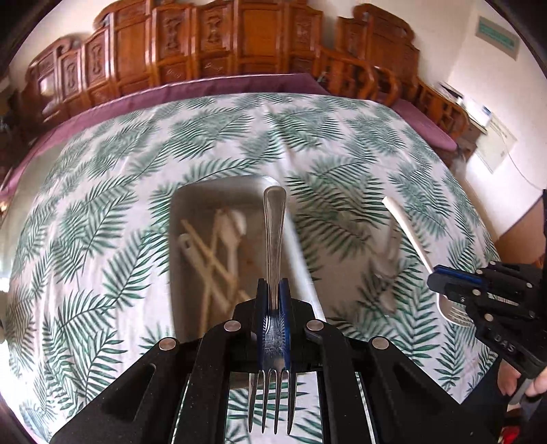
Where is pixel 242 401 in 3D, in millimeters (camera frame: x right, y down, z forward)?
(-31, 167, 157)

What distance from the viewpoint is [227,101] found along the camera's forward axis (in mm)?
448

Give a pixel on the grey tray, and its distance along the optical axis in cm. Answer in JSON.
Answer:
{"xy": [191, 202], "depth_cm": 23.3}

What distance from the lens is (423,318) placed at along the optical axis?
215 millimetres

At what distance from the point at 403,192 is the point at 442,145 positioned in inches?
35.60

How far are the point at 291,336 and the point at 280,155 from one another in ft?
1.050

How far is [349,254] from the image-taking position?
0.842 ft

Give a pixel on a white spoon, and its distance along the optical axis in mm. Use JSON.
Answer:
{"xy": [233, 229], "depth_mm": 242}

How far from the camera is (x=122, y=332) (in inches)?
6.81

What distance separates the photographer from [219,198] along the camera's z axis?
0.809 ft

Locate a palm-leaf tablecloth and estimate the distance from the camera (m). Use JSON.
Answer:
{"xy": [103, 219], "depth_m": 0.244}

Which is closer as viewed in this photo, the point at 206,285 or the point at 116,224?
the point at 206,285

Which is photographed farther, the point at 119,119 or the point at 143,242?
the point at 119,119

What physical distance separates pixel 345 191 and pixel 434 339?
26.6 centimetres

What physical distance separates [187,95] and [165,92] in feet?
0.536

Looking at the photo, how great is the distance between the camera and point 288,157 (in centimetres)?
34.3

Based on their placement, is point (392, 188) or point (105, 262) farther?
point (392, 188)

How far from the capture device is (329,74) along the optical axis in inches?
31.73

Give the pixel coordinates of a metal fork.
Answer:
[274, 235]

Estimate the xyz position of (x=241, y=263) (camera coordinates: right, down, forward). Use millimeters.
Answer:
(-34, 34, 227)

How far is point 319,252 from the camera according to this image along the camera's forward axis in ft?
0.833
